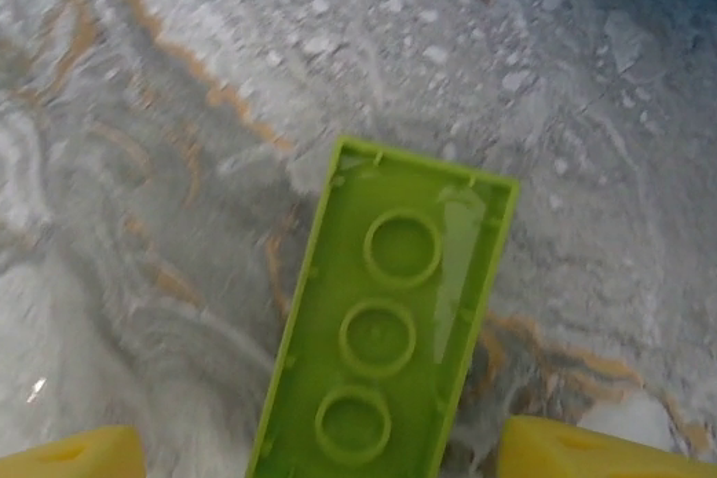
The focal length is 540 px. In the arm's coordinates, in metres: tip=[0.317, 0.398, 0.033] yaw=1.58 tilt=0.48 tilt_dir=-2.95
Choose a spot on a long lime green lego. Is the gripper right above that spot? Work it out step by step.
Long lime green lego: pixel (384, 332)
Spot straight below the gripper: (321, 443)
Error right in the picture ≈ 0.012 m
Error up in the picture ≈ 0.019 m
Picture right, in the arm's axes = (cos(yaw), sin(yaw)) = (cos(1.58), sin(1.58)) = (-0.009, 1.000)
Picture up, in the arm's axes = (-sin(yaw), cos(yaw)) = (-1.000, -0.009)
Move = error right × picture right + error up × picture up = 0.012 × (-0.009, 1.000) + 0.019 × (-1.000, -0.009) = (-0.019, 0.012) m
New position = tip + move = (0.317, 0.398) + (-0.019, 0.012) = (0.298, 0.410) m
Length of the move = √((-0.019)² + 0.012²) = 0.022 m
Lined up (within 0.02 m)? 0.022 ≥ 0.02, so no
